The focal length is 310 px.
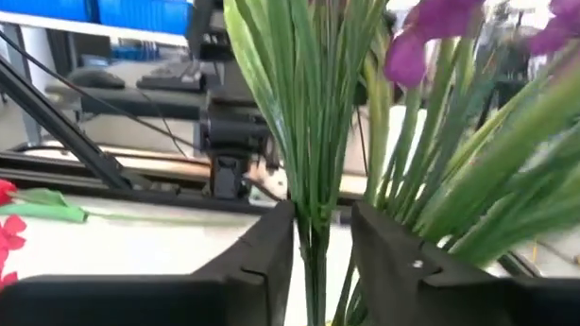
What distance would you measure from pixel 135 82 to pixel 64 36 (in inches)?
89.43

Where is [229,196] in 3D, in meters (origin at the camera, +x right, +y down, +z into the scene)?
(-0.084, 0.046, 0.423)

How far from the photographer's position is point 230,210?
0.418 m

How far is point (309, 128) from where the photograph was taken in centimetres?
11.0

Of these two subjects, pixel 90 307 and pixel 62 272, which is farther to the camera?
pixel 62 272

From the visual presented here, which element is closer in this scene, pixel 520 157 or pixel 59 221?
pixel 520 157

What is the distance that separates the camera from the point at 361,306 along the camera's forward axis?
0.113 m

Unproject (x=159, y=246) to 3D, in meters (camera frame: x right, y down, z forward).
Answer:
(-0.148, 0.094, 0.346)

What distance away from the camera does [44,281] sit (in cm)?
3.5

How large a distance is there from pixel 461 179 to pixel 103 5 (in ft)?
7.194

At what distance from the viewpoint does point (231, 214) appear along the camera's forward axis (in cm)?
42.1

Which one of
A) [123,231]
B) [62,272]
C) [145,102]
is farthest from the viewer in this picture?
[145,102]

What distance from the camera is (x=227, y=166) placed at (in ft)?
1.343

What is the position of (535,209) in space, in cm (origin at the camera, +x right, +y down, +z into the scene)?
(7.9, 1.5, 9.6)

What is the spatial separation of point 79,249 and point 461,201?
36.6 cm

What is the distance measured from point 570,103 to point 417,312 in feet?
0.248

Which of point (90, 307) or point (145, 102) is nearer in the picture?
point (90, 307)

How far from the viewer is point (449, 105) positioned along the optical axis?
4.18 inches

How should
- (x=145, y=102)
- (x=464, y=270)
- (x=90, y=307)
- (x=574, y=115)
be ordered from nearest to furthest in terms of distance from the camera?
(x=90, y=307) < (x=464, y=270) < (x=574, y=115) < (x=145, y=102)

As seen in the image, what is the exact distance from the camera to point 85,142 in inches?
15.46

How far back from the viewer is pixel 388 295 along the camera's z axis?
7.3cm

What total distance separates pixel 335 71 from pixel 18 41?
2.552 meters

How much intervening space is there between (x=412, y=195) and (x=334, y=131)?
0.119 ft
